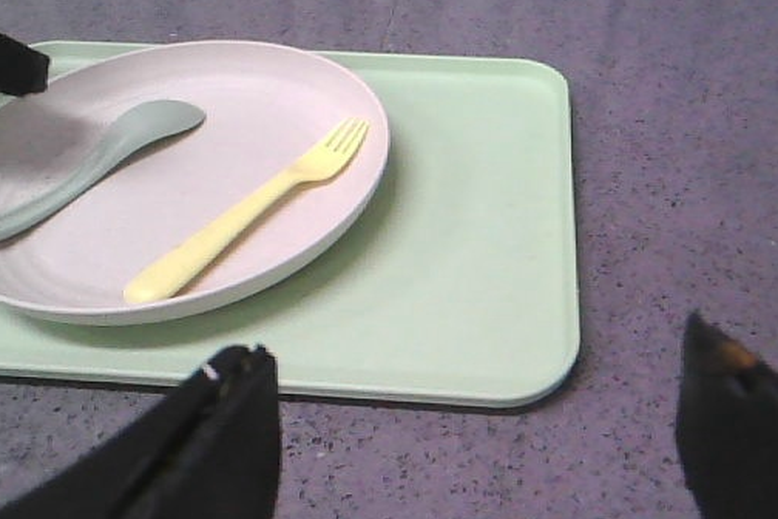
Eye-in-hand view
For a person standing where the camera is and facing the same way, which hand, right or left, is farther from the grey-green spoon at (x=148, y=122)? right
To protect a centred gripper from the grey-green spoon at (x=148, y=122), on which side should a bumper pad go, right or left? left
